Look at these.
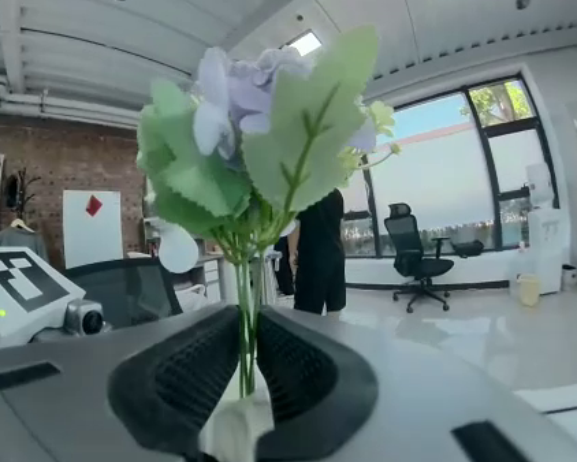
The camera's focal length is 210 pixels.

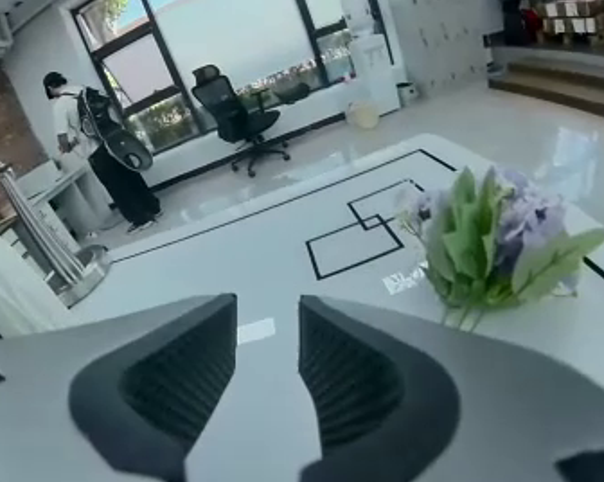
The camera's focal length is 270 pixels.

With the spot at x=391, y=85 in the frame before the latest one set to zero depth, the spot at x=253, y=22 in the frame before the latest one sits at -1.13 m.
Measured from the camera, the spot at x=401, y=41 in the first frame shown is 1.68 m away.
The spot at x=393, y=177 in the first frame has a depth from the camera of 2.88 m.
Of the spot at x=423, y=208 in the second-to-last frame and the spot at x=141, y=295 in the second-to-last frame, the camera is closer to the spot at x=141, y=295 in the second-to-last frame.
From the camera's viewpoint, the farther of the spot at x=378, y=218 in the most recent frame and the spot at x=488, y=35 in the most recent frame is the spot at x=488, y=35 in the most recent frame.
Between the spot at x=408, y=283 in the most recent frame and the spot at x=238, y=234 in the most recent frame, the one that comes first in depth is the spot at x=408, y=283 in the most recent frame.
